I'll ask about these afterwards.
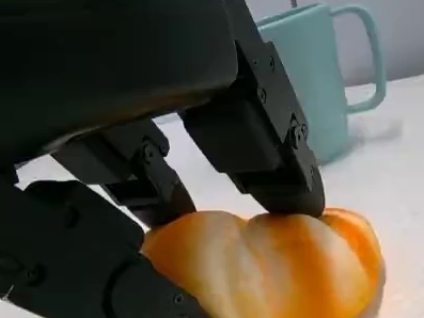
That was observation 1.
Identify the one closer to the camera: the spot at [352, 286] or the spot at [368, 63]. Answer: The spot at [352, 286]
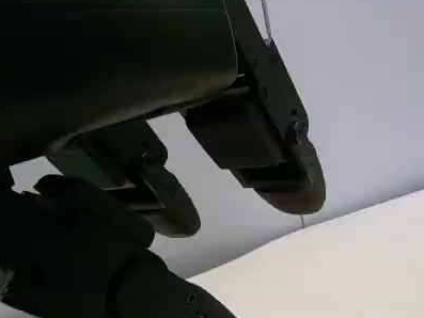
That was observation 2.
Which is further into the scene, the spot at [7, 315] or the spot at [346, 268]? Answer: The spot at [7, 315]
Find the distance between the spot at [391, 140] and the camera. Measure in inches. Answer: 20.8 inches
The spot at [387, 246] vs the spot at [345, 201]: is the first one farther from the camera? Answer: No
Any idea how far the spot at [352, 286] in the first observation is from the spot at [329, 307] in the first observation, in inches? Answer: 0.5 inches
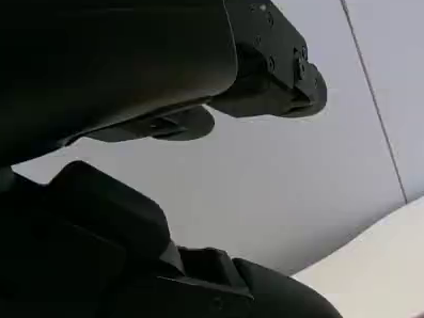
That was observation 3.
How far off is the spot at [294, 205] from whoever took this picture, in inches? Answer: 18.2 inches
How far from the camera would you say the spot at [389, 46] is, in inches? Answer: 18.2 inches
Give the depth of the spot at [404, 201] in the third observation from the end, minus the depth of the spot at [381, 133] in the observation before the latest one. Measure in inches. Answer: -12.3 inches
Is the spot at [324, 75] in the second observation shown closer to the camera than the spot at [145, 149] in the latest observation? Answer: No
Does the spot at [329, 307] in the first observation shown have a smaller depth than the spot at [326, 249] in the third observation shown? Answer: Yes
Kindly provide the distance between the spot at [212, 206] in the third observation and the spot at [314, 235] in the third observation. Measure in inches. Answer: 5.0 inches
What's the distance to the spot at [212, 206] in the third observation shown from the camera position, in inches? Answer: 17.3 inches
